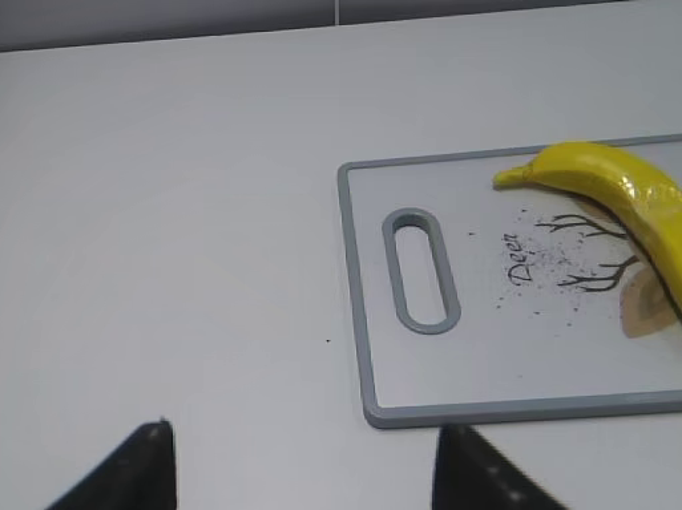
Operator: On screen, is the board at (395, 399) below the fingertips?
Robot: No.
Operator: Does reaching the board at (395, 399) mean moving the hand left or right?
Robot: I'm going with right.
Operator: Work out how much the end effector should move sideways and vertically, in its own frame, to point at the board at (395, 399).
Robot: Move 56 mm to the right and 114 mm down.
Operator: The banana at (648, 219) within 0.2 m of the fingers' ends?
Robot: no
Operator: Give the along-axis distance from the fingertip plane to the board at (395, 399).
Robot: That'd be 233 mm.
